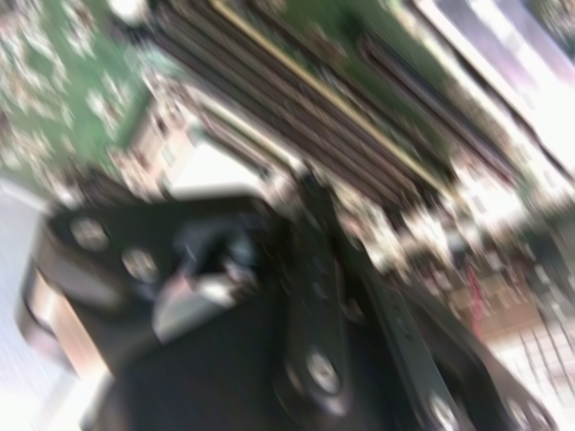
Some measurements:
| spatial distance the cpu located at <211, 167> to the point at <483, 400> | 13.9 centimetres |
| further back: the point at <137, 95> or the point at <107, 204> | the point at <137, 95> |
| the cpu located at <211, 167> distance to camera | 17.2 centimetres |
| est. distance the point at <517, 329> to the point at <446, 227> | 6.2 centimetres |
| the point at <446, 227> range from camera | 18.3 centimetres |
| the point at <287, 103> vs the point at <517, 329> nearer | the point at <287, 103> |
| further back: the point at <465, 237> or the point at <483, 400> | the point at <465, 237> |
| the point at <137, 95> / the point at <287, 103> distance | 7.0 centimetres |
